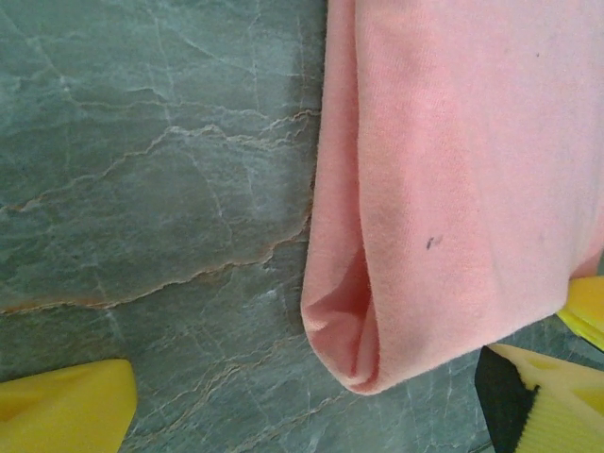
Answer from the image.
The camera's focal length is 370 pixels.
> distance from the spot at (165,169) to the spot at (75,35) in inches?
approx. 1.2 inches
> Which sits closer to the camera, the spot at (75,35) or the spot at (344,418), in this frame?
the spot at (75,35)
> Tell me how far into the scene the spot at (495,391) sits, measured from the camera. Use inches.
approx. 3.3 inches
> Please determine how far apart the spot at (95,200) and the spot at (209,222) are. Use inches.
approx. 1.0 inches
> How far is the spot at (95,200) from where the picture was taken in inches?
approx. 3.2 inches
> Find the distance between the spot at (209,222) and the camera. Use inches.
approx. 3.7 inches
> What's the depth of the spot at (165,169) in this frame in inches?
approx. 3.4 inches
> What's the range from the camera to the spot at (170,72) in inches?
approx. 3.3 inches
